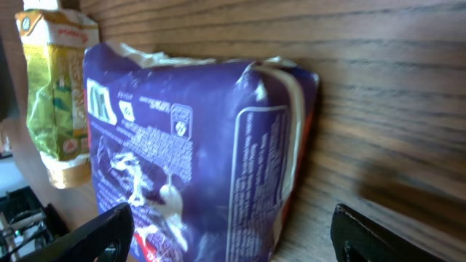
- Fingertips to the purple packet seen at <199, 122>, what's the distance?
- about 4.1 centimetres
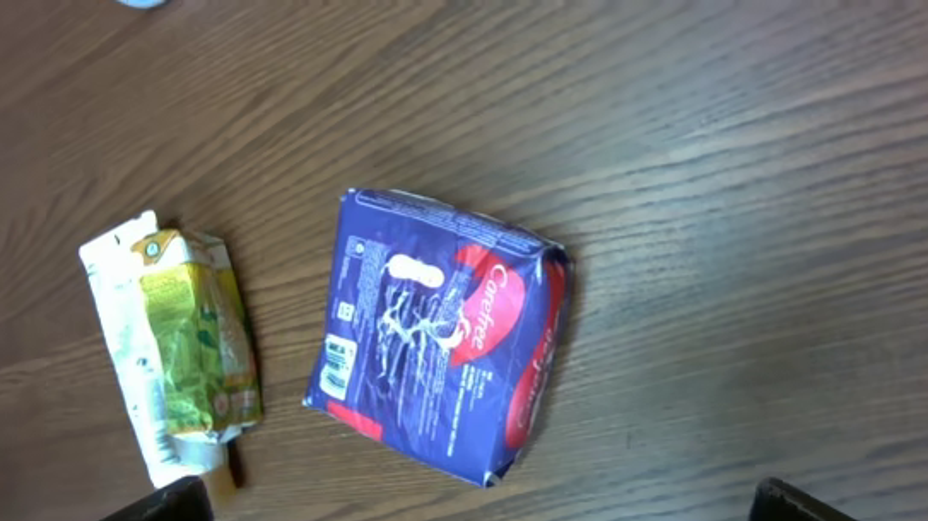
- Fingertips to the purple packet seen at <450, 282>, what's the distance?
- about 17.7 centimetres
